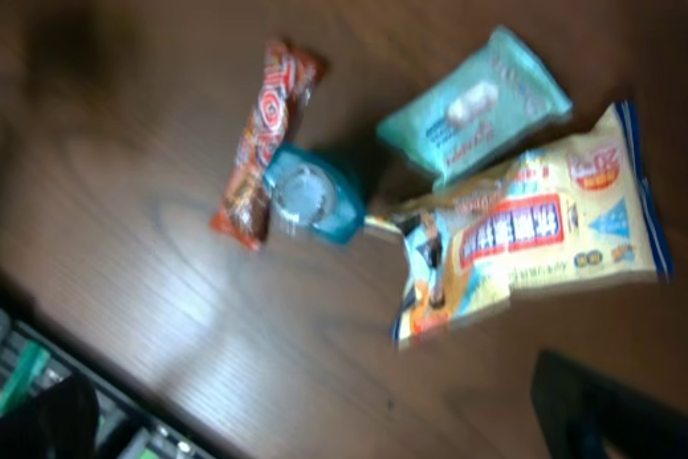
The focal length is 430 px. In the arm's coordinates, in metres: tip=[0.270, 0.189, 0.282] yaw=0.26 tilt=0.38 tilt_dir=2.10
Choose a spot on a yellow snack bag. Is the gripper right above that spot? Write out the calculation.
Yellow snack bag: at (528, 239)
Going straight down, the gripper lands at: (336, 254)
Error right in the picture ≈ 0.150 m
Error up in the picture ≈ 0.018 m
Picture right, in the arm's axes = (cos(yaw), sin(yaw)) = (cos(0.26), sin(0.26)) = (0.966, 0.257)
Picture up, in the arm's axes = (-sin(yaw), cos(yaw)) = (-0.257, 0.966)
Move = error right * picture right + error up * picture up = 0.150 * (0.966, 0.257) + 0.018 * (-0.257, 0.966) = (0.140, 0.056) m
New position = tip + move = (0.270, 0.189) + (0.140, 0.056) = (0.410, 0.245) m
Length of the move = sqrt(0.140^2 + 0.056^2) = 0.151 m
Lined up (within 0.02 m)? 0.151 >= 0.02, so no
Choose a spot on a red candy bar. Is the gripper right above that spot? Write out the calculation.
Red candy bar: at (264, 139)
Going straight down, the gripper lands at: (336, 254)
Error right in the picture ≈ -0.061 m
Error up in the picture ≈ 0.099 m
Picture right, in the arm's axes = (cos(yaw), sin(yaw)) = (cos(0.26), sin(0.26)) = (0.966, 0.257)
Picture up, in the arm's axes = (-sin(yaw), cos(yaw)) = (-0.257, 0.966)
Move = error right * picture right + error up * picture up = -0.061 * (0.966, 0.257) + 0.099 * (-0.257, 0.966) = (-0.084, 0.080) m
New position = tip + move = (0.270, 0.189) + (-0.084, 0.080) = (0.186, 0.269) m
Length of the move = sqrt((-0.084)^2 + 0.080^2) = 0.116 m
Lined up (within 0.02 m)? 0.116 >= 0.02, so no
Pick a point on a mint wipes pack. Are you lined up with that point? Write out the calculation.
Mint wipes pack: at (477, 102)
Going straight down, the gripper lands at: (336, 254)
Error right in the picture ≈ 0.108 m
Error up in the picture ≈ 0.122 m
Picture right, in the arm's axes = (cos(yaw), sin(yaw)) = (cos(0.26), sin(0.26)) = (0.966, 0.257)
Picture up, in the arm's axes = (-sin(yaw), cos(yaw)) = (-0.257, 0.966)
Move = error right * picture right + error up * picture up = 0.108 * (0.966, 0.257) + 0.122 * (-0.257, 0.966) = (0.073, 0.146) m
New position = tip + move = (0.270, 0.189) + (0.073, 0.146) = (0.343, 0.335) m
Length of the move = sqrt(0.073^2 + 0.146^2) = 0.163 m
Lined up (within 0.02 m)? 0.163 >= 0.02, so no
